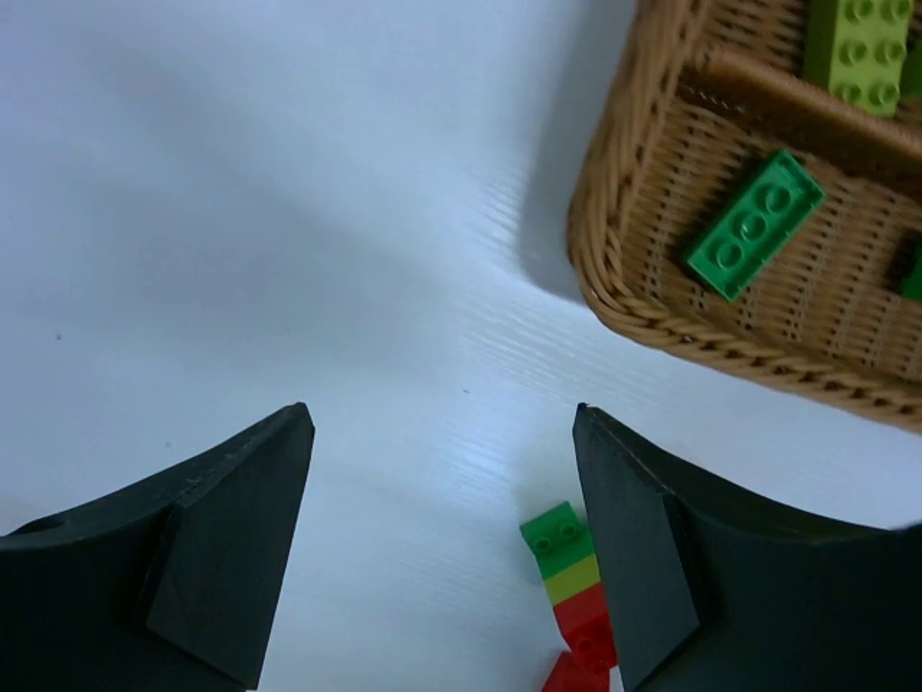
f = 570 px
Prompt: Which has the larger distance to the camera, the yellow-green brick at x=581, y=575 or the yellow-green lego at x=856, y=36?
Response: The yellow-green brick

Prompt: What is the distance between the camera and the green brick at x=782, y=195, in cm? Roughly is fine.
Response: 26 centimeters

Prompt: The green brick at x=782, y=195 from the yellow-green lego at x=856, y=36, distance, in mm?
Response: 66 millimeters

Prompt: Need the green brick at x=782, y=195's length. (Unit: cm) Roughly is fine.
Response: 6 centimeters

